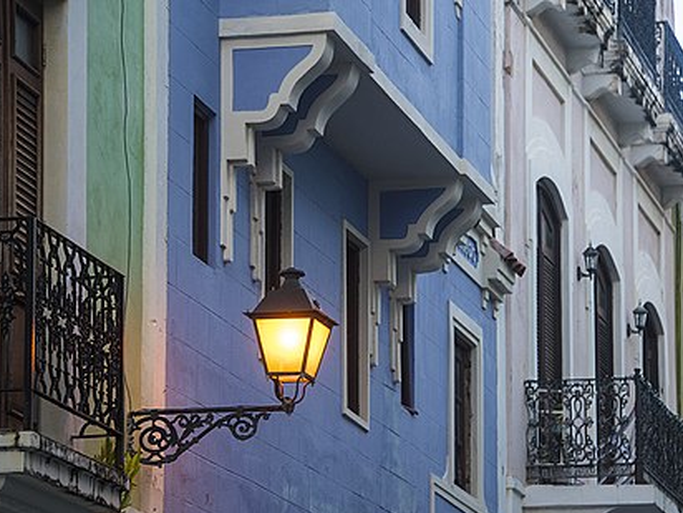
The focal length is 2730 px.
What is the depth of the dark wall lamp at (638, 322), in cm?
2531.2
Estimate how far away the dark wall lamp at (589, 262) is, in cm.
2365.6
